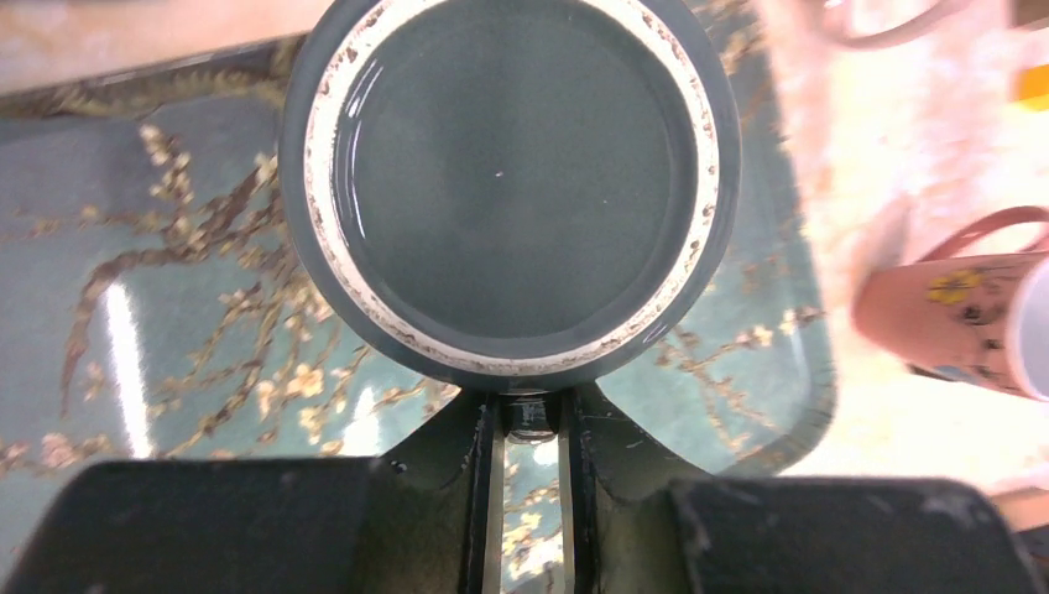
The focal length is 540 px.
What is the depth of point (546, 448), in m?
0.29
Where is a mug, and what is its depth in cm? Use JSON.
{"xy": [511, 130], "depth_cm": 8.9}
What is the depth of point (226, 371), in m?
0.24
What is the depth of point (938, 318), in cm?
30.8
